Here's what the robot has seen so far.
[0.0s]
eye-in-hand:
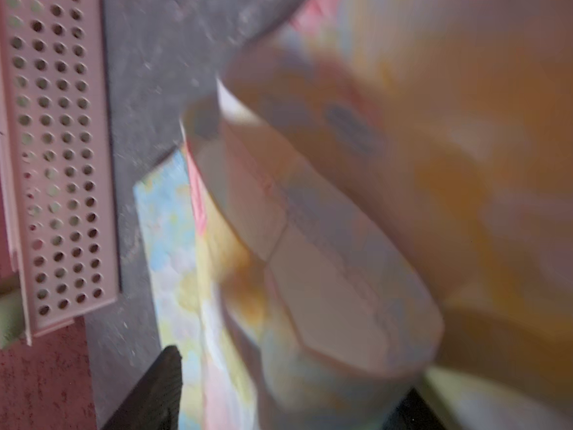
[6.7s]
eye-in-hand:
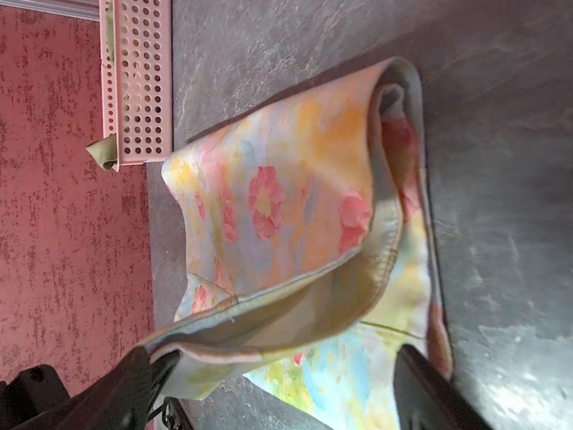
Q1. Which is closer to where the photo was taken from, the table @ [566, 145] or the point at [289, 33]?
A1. The table @ [566, 145].

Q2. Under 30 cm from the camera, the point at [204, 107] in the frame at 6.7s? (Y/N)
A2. N.

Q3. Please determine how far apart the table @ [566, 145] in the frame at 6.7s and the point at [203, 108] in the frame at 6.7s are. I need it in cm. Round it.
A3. ~35 cm.

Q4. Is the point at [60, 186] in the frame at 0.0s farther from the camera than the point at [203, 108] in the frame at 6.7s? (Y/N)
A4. N.

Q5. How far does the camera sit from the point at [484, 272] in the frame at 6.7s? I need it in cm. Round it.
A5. ~14 cm.

